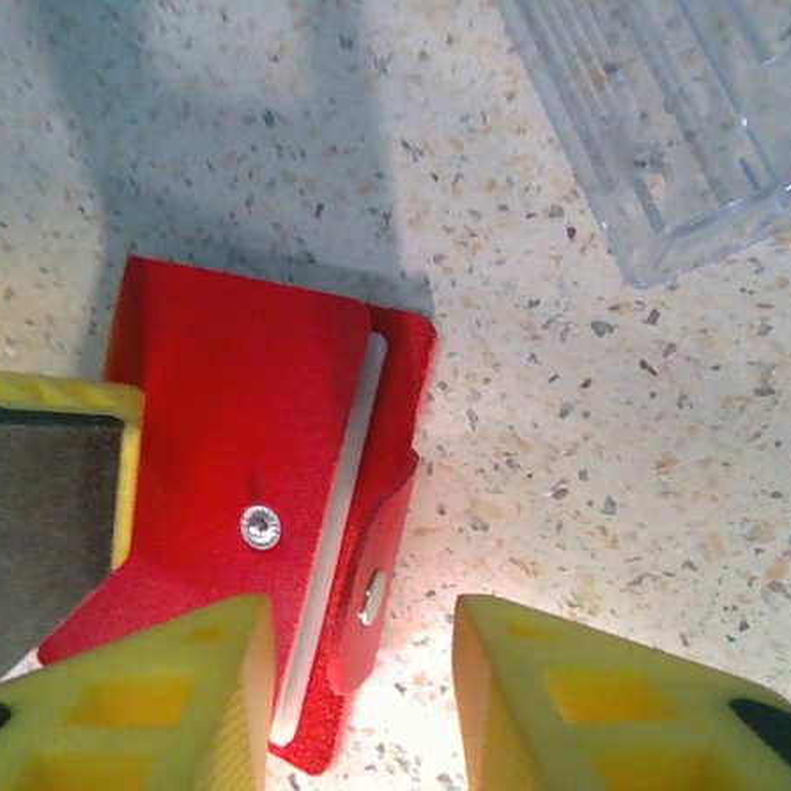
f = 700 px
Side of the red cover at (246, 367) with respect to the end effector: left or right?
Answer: Left.
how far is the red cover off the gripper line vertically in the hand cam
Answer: 0.2 inches up.
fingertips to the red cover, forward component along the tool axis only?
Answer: Roughly 2.8 inches.
